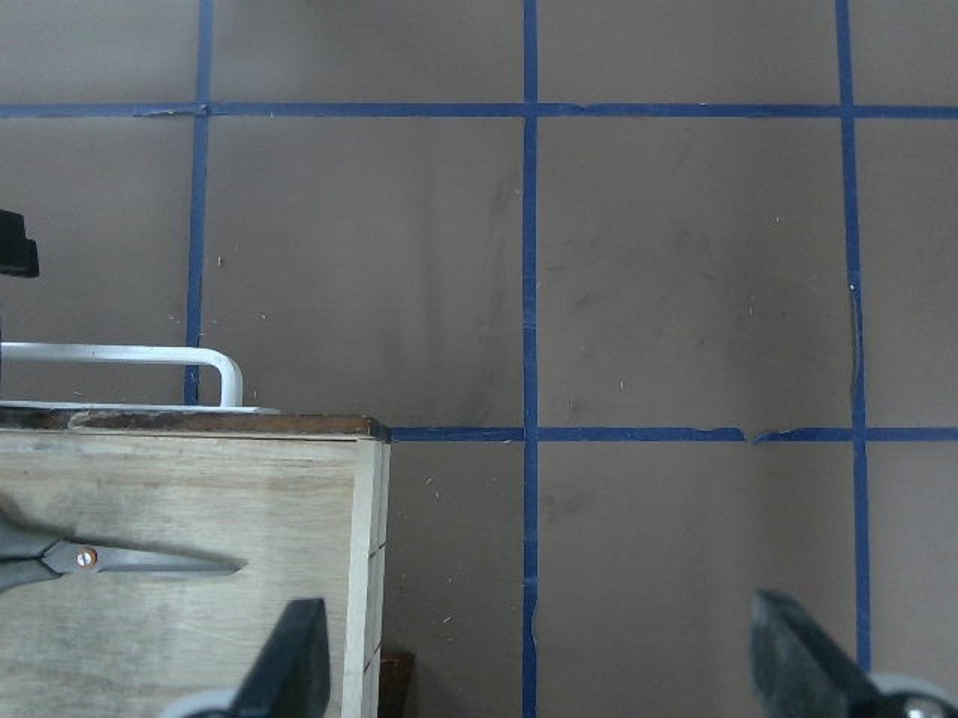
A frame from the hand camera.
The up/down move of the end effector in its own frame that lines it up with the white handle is 4 cm up.
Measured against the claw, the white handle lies left.
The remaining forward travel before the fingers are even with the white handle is 19 cm.
